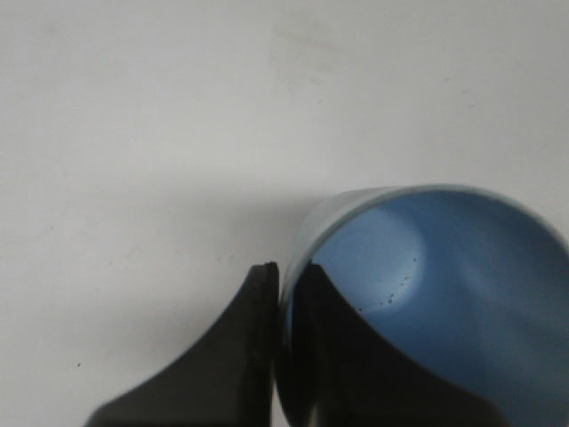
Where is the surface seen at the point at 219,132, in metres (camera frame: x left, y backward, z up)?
(0.036, -0.238, 0.033)

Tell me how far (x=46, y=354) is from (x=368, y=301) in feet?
0.54

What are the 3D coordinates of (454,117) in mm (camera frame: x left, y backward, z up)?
(-98, -252, 44)

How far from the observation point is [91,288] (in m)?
0.23

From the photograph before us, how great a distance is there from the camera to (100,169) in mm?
230

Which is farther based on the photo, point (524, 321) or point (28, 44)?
point (28, 44)

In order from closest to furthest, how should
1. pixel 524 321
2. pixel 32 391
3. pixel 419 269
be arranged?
1. pixel 524 321
2. pixel 419 269
3. pixel 32 391

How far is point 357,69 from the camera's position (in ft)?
0.81

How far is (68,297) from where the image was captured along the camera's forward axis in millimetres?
225

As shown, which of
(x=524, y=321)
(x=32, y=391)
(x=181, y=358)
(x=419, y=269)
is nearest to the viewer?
(x=181, y=358)

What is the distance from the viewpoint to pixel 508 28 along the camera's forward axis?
0.845 feet

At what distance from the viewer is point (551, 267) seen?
0.446 ft

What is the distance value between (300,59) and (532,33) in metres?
0.14

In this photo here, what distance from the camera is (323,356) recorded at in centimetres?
7.4

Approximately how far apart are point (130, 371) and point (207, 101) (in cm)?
14.7

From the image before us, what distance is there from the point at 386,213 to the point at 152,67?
0.14m

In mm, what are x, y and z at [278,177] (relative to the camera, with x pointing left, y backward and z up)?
(4, -241, 9)

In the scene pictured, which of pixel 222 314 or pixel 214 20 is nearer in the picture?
pixel 222 314

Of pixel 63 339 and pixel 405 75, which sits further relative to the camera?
pixel 405 75

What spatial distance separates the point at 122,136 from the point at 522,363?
8.00 inches

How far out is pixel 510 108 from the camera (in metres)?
0.26

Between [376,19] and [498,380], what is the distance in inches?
7.65

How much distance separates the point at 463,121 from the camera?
25.3 cm
